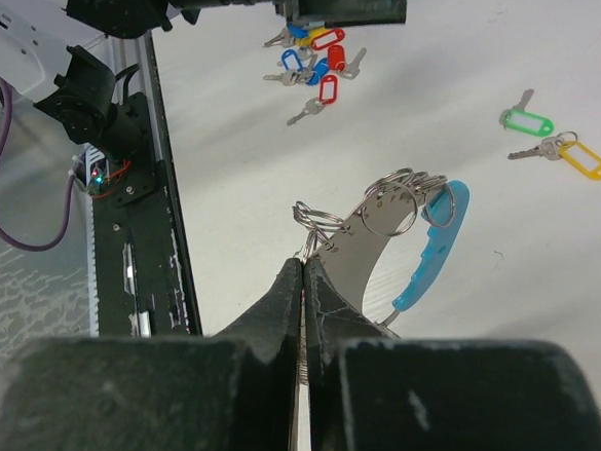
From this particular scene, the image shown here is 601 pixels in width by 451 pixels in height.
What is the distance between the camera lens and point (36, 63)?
41.5cm

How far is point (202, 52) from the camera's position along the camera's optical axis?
62.9cm

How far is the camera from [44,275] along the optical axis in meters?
0.54

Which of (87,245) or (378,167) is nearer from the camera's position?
(378,167)

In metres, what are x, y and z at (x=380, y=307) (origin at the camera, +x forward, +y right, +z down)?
(0.382, 0.077, 0.078)

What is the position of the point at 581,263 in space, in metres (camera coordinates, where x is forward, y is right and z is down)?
(0.340, 0.245, 0.033)

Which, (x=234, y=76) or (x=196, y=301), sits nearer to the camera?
(x=196, y=301)

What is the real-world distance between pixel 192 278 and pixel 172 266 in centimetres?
3.1

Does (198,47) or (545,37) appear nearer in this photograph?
(545,37)

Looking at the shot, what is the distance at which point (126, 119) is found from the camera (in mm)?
542

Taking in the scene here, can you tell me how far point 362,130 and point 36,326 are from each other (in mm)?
471

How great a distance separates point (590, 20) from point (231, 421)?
0.57 meters

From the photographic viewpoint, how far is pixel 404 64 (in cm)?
49.1

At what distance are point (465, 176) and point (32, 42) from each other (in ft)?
1.53

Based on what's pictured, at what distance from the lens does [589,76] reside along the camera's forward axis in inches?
15.96

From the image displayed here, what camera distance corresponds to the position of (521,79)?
430mm

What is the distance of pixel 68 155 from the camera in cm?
63.0
